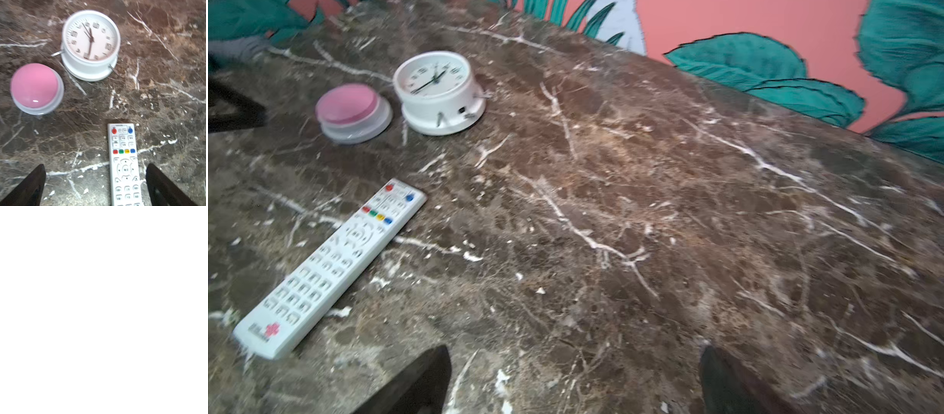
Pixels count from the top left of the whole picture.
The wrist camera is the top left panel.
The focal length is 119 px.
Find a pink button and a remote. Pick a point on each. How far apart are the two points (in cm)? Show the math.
Pink button: at (34, 85), depth ≈ 19.1 cm
Remote: at (125, 168), depth ≈ 20.0 cm
Difference in the image plane ≈ 19.8 cm
Depth difference = 20.0 − 19.1 = 0.9 cm
Total distance = √(difference in the image plane² + depth difference²) = √(19.8² + 0.9²) = 19.8 cm
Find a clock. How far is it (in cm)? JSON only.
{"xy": [91, 41], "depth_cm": 21.2}
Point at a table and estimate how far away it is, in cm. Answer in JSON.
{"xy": [194, 119], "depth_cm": 26.1}
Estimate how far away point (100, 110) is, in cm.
23.4
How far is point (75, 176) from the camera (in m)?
0.203
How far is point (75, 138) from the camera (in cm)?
21.6
